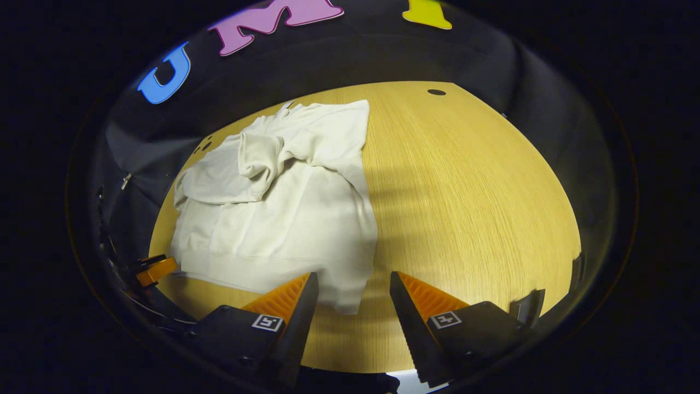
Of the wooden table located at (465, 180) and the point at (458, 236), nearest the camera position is the point at (458, 236).
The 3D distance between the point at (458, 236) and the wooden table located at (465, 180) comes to 9.5 centimeters.
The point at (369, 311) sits 14.4 centimeters from the camera.
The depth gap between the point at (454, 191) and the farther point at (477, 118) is 8.4 centimeters.
